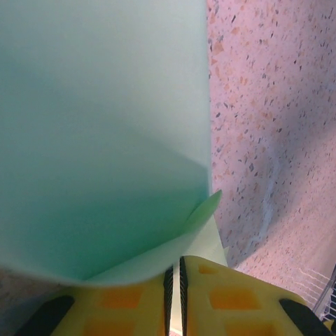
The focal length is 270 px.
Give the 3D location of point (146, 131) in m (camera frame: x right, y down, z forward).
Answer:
(-0.005, -0.009, 0.071)

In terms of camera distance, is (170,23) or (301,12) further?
(301,12)

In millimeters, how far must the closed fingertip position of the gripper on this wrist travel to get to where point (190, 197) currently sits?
25

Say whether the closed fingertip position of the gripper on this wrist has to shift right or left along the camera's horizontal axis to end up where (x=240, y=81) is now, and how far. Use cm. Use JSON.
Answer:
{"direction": "right", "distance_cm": 2.3}

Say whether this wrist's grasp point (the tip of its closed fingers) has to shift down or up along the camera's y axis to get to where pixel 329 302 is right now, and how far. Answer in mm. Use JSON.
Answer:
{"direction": "down", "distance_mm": 292}

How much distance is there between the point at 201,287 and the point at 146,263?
0.066 feet

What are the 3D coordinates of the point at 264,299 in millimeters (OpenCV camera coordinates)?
(22, 30, 62)

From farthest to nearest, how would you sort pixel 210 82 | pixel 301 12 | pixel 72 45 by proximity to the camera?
pixel 301 12, pixel 210 82, pixel 72 45

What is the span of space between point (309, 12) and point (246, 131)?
2.53 inches

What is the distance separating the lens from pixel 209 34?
0.255 feet

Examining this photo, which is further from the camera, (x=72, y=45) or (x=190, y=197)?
(x=190, y=197)

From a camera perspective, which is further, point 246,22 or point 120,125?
point 246,22

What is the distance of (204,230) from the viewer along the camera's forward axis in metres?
0.107

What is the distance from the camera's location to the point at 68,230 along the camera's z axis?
0.063 meters

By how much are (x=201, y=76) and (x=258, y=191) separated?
3.14 inches

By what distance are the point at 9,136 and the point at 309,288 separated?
1.466ft

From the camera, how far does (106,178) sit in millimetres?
66

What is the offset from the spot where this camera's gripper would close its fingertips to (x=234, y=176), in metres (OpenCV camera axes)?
(0.026, -0.030, 0.022)

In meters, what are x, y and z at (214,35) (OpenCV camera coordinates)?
(0.014, -0.039, 0.079)

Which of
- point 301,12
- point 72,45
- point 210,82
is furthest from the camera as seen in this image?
point 301,12

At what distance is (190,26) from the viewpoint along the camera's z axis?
0.071 metres

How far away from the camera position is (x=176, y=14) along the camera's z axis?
67 mm

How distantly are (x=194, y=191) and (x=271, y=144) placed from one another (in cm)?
5.9

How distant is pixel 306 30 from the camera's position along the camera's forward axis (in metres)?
0.124

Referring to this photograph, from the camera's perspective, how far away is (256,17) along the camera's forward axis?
0.092 meters

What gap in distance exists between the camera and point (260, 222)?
154 millimetres

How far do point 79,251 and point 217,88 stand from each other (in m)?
0.064
